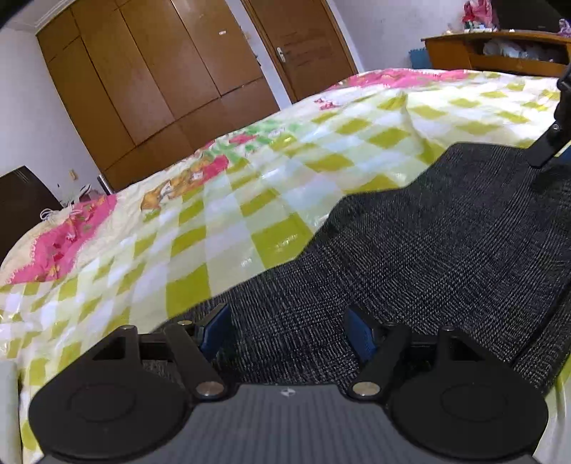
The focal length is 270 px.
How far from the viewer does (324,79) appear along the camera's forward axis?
2.491m

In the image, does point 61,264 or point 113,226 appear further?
point 113,226

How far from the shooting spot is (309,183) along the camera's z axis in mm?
320

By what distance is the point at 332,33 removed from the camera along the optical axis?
7.331 ft

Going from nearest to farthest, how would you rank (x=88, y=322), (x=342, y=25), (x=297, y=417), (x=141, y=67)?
(x=297, y=417) → (x=88, y=322) → (x=141, y=67) → (x=342, y=25)

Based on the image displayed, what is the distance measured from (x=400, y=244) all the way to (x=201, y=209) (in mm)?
337

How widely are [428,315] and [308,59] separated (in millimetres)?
3026

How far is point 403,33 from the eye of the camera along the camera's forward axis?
159.8cm

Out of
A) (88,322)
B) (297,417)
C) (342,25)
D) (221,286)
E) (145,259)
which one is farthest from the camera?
(342,25)

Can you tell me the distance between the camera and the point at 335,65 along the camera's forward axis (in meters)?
2.438

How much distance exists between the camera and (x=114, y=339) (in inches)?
3.01

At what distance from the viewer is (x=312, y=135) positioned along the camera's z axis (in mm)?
483

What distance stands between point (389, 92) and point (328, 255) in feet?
1.607

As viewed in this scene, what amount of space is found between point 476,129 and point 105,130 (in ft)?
8.086

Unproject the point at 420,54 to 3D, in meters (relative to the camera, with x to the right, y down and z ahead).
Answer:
(1.067, -1.566, 1.531)

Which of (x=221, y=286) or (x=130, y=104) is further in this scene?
(x=130, y=104)

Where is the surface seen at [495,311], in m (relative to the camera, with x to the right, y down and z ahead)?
(0.113, 0.035, 0.110)

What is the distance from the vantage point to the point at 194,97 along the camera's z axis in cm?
182.3

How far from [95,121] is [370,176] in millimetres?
2423

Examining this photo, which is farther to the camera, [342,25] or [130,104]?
[342,25]

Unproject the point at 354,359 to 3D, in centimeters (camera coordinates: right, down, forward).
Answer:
(3.4, 5.7, 12.6)

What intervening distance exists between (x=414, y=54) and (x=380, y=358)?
2472mm

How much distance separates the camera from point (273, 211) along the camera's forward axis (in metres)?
0.302
